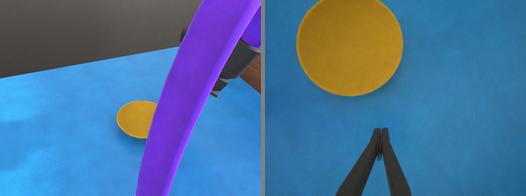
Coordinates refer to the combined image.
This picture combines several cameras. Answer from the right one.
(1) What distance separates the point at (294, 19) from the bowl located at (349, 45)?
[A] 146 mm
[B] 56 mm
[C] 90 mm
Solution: C
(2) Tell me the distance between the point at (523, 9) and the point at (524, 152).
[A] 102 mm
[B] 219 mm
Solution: B
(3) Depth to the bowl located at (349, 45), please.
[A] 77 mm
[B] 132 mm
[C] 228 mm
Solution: C
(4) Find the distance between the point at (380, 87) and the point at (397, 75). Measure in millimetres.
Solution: 32 mm.
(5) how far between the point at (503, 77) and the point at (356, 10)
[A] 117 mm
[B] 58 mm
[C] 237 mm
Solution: C
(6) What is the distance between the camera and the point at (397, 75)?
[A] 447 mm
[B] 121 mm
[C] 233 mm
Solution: C
